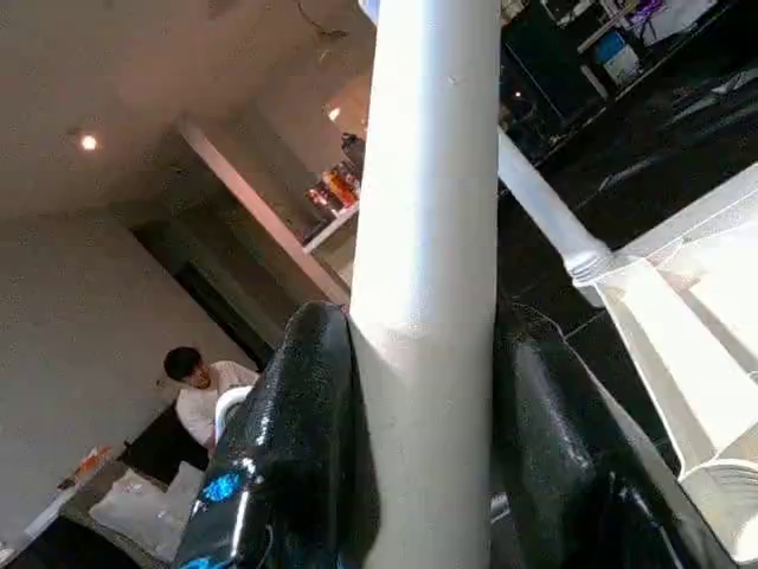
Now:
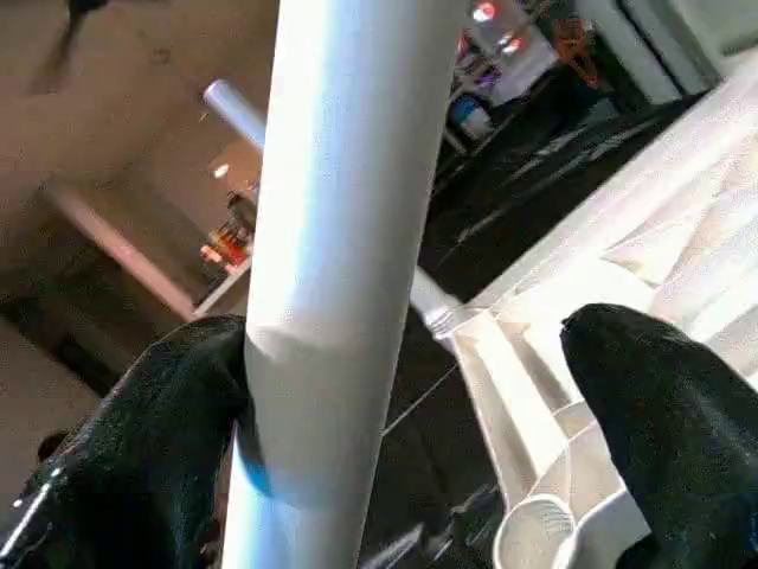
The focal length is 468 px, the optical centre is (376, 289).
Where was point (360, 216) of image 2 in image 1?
moved
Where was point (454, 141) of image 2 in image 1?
[596, 83]
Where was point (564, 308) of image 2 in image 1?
[754, 260]
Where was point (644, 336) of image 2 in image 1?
on the gripper
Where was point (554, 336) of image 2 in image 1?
[740, 289]
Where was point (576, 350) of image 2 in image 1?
on the gripper
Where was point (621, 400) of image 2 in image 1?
on the gripper
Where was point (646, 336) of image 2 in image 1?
on the gripper
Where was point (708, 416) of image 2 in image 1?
on the gripper
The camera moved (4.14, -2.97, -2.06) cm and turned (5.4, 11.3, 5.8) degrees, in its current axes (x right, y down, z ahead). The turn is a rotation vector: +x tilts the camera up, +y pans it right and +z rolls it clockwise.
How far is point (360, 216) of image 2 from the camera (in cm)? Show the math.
In image 1: it moved, so can't triangulate
Depth by eye ≈ 7.9 cm
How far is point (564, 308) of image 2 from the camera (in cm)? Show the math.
In image 1: (754, 260)
Lens distortion: too large to triangulate
Depth by eye ≈ 41.7 cm
